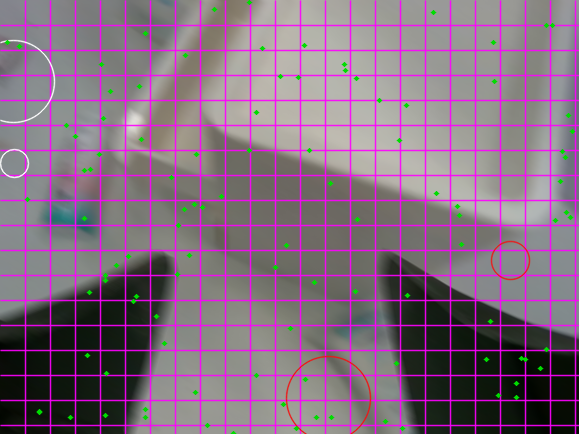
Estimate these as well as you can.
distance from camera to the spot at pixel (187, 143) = 0.38 m
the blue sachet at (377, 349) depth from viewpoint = 0.38 m
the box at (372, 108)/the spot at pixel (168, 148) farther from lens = the spot at pixel (168, 148)
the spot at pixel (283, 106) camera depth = 0.23 m
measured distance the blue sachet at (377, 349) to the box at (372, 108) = 0.25 m
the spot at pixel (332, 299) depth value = 0.44 m
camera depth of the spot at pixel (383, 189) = 0.20 m
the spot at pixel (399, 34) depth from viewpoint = 0.27 m
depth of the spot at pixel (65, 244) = 0.42 m
